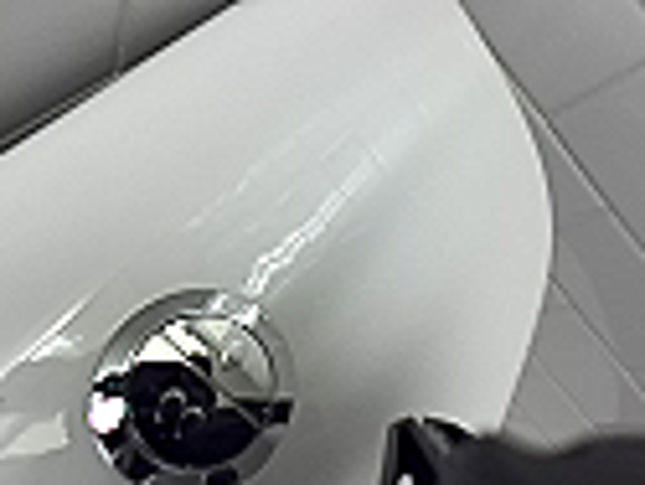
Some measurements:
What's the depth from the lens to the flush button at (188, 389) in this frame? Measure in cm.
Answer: ~13.3 cm
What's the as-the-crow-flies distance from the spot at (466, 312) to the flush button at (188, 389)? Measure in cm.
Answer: ~11.5 cm
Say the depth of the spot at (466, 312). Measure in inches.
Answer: ~7.5 in
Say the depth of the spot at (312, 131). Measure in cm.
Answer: ~18.2 cm
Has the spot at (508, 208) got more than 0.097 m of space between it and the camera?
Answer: yes
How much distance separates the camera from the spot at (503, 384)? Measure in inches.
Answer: ~7.4 in
